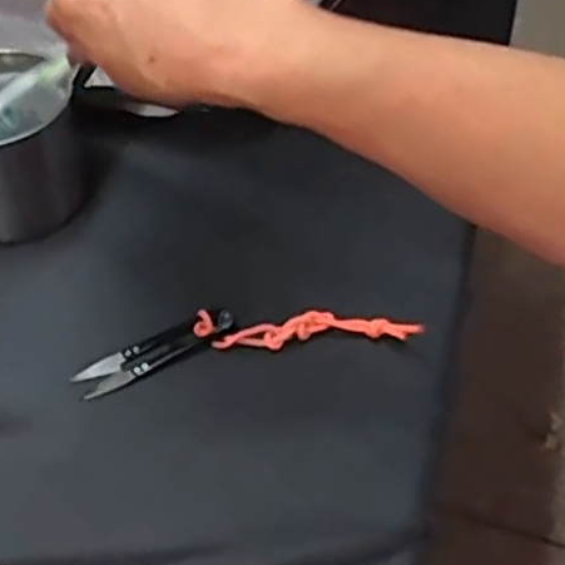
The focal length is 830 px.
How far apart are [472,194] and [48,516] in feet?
0.880

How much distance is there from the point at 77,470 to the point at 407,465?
0.581 feet

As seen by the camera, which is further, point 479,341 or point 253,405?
point 479,341

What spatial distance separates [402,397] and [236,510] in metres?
0.112

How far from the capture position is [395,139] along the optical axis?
0.348m

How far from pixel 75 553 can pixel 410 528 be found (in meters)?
0.170

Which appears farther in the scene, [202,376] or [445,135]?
[202,376]

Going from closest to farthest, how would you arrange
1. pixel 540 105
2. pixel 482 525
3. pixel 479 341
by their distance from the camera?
pixel 540 105 < pixel 482 525 < pixel 479 341

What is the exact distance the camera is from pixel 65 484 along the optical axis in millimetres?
442

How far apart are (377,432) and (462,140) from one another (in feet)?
0.602

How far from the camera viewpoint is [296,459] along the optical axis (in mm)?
453

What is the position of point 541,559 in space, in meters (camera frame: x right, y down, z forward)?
(0.347, 0.376, 1.207)

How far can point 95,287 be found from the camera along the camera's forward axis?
1.841 ft

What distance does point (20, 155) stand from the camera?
51.5 centimetres

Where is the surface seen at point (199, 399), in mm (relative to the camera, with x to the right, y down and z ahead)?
(-48, 67, 475)

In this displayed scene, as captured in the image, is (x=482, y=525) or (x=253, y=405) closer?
(x=253, y=405)

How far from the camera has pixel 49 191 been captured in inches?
21.43

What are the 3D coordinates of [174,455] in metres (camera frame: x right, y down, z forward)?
(-0.060, 0.095, 0.456)

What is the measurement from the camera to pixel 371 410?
466 mm

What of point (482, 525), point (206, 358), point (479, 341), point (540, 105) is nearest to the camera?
point (540, 105)

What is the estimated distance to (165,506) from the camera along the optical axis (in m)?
0.438

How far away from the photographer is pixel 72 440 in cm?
45.7

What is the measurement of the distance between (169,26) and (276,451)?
0.231 m
